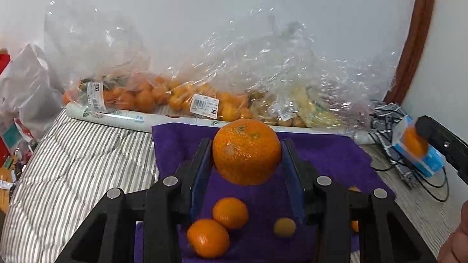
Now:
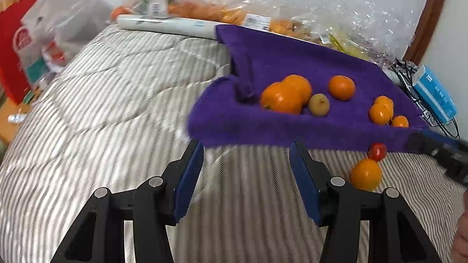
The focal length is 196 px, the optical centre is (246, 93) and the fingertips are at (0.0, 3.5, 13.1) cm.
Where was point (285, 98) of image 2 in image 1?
[206, 240]
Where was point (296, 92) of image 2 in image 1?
[222, 227]
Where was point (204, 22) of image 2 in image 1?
[144, 116]
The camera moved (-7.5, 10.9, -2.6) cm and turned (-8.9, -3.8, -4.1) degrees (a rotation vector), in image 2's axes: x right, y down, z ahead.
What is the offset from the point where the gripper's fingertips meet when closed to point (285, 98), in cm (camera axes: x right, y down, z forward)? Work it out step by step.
Same point in image 1: (206, 240)
Lens distortion: too large to triangulate
Estimated depth: about 19.0 cm
Right of the camera = (x - centre x) * depth / focal length = (285 - 246) * 19.0 / 196 = 3.8 cm
Down from the camera = (y - centre y) * depth / focal length = (98 - 93) * 19.0 / 196 = 0.5 cm
From the fingertips = (right, down, depth) - fingertips = (3.8, 0.5, 19.0) - (0.0, 3.5, 13.1) = (3.8, -3.0, 5.9) cm
If I closed now, would that point be between the fingertips? no
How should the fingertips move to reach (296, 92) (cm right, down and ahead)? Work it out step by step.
Same point in image 1: (222, 227)
Lens distortion: too large to triangulate
Estimated depth: about 20.2 cm
Right of the camera: about 5.3 cm
Down from the camera: about -0.2 cm
From the fingertips = (right, down, depth) - fingertips = (5.3, -0.2, 20.2) - (0.0, 3.5, 13.1) = (5.3, -3.7, 7.1) cm
If I closed now, would that point be between the fingertips? no
